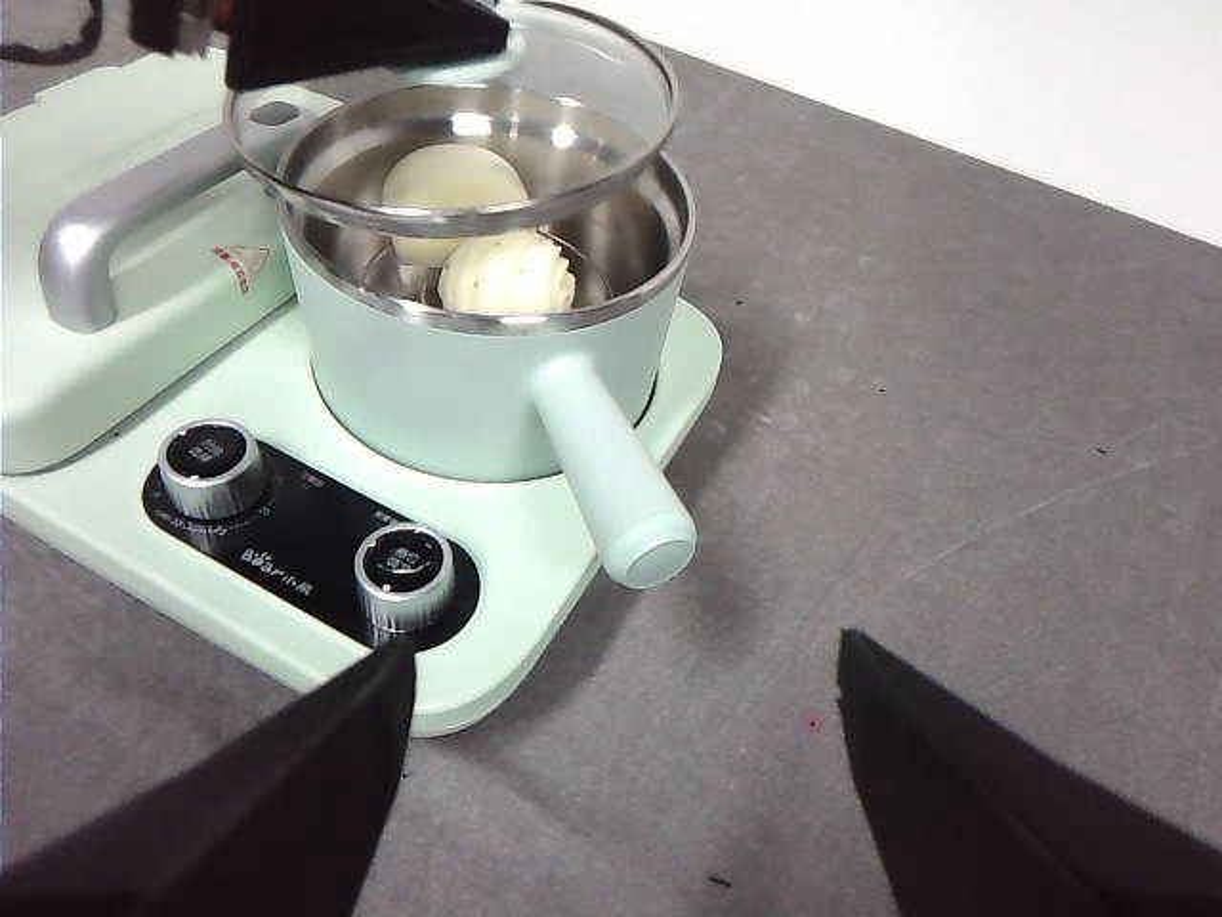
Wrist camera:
I'm about to grab the handle. How wide is it?
Answer: About 2.8 cm.
How much is the distance from the ridged bun near column 506, row 277 to the smooth bun near column 455, row 182?
Answer: About 5.6 cm.
what length is the handle
Answer: About 8.7 cm.
